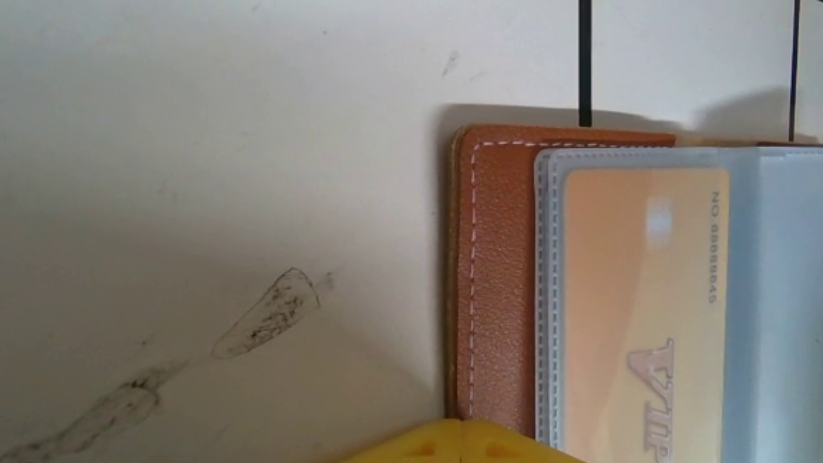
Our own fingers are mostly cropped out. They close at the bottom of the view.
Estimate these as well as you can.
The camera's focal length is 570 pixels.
To line the gripper up with the pale peach credit card seen at (644, 231), it needs to move 34 mm right.
